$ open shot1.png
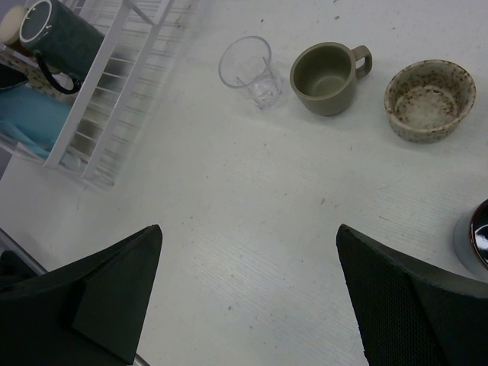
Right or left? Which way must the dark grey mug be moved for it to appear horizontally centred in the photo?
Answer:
right
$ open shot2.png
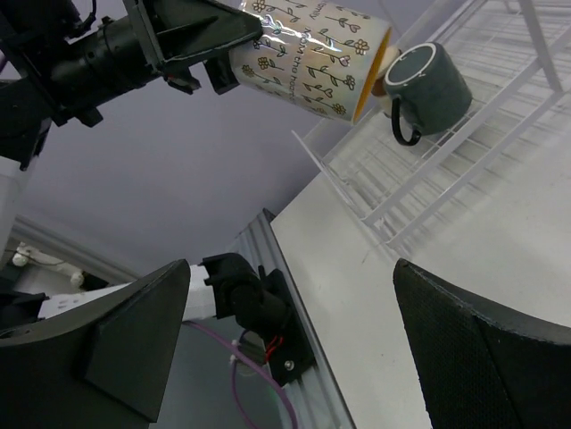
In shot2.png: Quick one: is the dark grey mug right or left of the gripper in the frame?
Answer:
right
